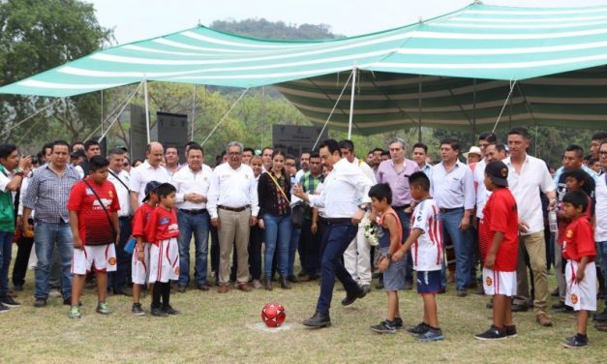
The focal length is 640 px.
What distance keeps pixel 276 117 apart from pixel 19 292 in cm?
4119

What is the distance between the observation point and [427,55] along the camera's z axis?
9.66 meters

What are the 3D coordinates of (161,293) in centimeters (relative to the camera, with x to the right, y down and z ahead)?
(-140, 110, 634)

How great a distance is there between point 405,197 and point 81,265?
3633 mm

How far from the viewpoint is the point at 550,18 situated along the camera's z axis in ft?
39.7

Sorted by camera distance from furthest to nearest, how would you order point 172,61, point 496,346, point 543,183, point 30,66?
1. point 30,66
2. point 172,61
3. point 543,183
4. point 496,346

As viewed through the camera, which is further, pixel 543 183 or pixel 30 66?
pixel 30 66

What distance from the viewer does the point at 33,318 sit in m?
6.06

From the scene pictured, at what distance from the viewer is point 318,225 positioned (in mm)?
8586

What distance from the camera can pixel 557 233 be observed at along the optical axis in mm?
6461

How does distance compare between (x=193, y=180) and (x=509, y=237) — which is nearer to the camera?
(x=509, y=237)

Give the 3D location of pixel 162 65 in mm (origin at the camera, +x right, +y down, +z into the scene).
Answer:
(-2502, -2065, 11398)

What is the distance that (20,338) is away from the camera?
5344 millimetres

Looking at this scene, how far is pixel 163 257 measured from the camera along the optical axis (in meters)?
6.14

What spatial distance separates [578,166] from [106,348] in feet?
14.9

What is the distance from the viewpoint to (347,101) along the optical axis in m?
15.5

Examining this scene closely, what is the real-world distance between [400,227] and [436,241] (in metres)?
0.37

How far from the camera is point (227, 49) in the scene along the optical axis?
13320 mm

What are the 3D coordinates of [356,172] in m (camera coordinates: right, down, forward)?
(0.49, -0.08, 5.94)

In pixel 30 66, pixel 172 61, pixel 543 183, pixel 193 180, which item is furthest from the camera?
pixel 30 66

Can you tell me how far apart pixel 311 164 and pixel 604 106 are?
7.46 metres

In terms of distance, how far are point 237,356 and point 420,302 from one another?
266cm

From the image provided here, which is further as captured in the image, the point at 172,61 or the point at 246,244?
the point at 172,61
